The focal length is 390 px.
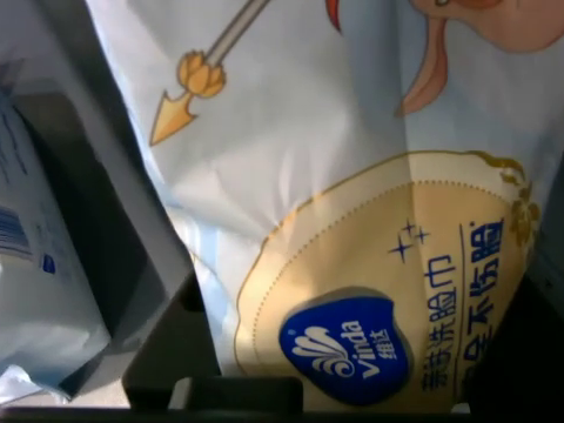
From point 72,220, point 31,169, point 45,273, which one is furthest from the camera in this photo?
point 72,220

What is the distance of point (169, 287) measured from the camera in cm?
24.4

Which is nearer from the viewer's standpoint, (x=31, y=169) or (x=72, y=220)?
(x=31, y=169)

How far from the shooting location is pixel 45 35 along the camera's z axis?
33.6 centimetres

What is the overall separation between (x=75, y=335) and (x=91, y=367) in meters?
0.041

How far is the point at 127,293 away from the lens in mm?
245

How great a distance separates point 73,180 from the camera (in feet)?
0.906

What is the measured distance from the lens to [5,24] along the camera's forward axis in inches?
13.51

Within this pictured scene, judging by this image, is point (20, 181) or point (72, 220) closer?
point (20, 181)

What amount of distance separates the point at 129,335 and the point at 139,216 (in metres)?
0.075

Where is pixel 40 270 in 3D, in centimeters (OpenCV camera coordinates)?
(-10.6, 2.6, 17.8)

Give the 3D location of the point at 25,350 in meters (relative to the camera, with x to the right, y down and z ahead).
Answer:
(-0.110, 0.060, 0.175)

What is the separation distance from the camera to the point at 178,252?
25.2cm

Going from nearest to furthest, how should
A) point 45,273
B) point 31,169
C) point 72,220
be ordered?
point 45,273 < point 31,169 < point 72,220

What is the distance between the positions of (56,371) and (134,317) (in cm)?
4.5

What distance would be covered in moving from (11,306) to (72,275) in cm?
5.4

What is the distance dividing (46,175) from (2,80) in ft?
0.387

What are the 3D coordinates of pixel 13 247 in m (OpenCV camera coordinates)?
(-0.110, 0.015, 0.168)

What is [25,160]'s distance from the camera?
0.722 feet

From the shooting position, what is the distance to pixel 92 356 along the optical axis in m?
0.224

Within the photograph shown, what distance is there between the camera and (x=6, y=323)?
0.506 feet

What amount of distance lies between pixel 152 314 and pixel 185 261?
0.036m
